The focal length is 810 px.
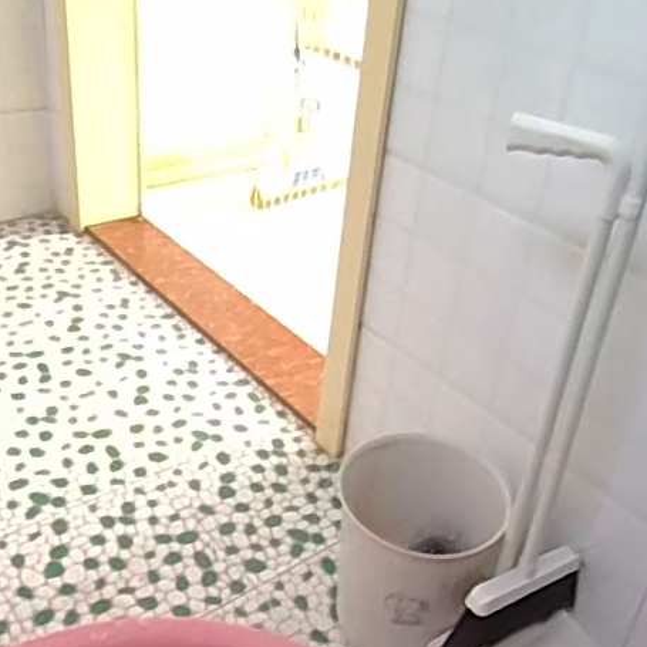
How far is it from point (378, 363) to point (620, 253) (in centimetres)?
58.1

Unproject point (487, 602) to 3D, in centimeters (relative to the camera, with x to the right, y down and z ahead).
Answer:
(19.2, 32.7, 94.5)

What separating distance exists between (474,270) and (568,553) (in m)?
0.403

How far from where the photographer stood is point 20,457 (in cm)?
137.1

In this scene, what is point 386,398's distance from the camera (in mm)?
1321

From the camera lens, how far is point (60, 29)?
1.882 meters

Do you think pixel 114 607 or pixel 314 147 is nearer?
pixel 114 607

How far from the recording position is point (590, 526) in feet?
3.447

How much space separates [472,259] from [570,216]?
0.166m

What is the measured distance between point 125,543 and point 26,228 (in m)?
1.110

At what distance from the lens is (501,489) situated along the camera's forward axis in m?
1.085

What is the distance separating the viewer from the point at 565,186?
0.955m

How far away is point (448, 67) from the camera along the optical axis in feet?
3.396

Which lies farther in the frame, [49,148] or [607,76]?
[49,148]

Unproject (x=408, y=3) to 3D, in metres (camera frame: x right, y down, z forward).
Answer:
(0.111, -0.414, 1.047)

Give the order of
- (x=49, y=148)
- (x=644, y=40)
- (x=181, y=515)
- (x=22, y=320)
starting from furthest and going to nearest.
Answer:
(x=49, y=148) → (x=22, y=320) → (x=181, y=515) → (x=644, y=40)

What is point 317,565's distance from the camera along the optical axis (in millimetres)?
1233

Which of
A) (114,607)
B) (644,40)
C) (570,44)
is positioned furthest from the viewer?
(114,607)

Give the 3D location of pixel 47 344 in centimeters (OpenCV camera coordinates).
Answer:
(-55.8, 4.3, 166.0)

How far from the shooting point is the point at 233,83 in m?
2.178

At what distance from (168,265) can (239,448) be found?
0.676 metres

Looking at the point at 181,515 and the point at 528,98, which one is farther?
the point at 181,515

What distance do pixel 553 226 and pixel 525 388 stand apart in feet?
0.735
